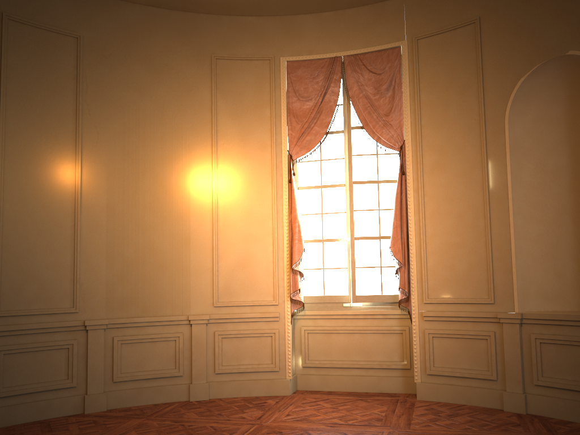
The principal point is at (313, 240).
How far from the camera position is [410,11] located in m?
5.38

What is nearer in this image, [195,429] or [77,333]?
[195,429]

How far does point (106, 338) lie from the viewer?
5.03 metres

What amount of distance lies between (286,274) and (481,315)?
6.74 ft

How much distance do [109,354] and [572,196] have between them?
475cm

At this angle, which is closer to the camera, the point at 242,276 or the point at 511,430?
the point at 511,430

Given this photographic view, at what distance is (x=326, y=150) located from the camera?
580cm

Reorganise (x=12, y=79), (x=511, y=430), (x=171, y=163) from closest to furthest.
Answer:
(x=511, y=430), (x=12, y=79), (x=171, y=163)

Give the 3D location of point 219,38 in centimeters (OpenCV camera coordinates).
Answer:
(-106, -229, 569)

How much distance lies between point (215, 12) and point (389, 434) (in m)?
4.76

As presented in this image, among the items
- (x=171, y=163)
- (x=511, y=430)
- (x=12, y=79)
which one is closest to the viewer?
(x=511, y=430)

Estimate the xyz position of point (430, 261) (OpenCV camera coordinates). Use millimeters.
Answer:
(1197, 217, 5115)

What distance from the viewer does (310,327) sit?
5666mm

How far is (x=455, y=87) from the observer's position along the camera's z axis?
5081 millimetres

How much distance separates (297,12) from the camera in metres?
5.70

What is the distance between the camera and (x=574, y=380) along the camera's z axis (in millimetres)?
4219

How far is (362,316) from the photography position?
5540 mm

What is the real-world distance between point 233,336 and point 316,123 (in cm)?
251

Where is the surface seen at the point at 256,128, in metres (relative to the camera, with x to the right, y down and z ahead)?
(-0.64, -1.27, 5.65)

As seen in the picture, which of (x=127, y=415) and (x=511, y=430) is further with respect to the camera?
(x=127, y=415)

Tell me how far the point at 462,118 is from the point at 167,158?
311 centimetres

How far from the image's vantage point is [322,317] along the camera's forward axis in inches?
222

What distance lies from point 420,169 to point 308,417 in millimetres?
2685
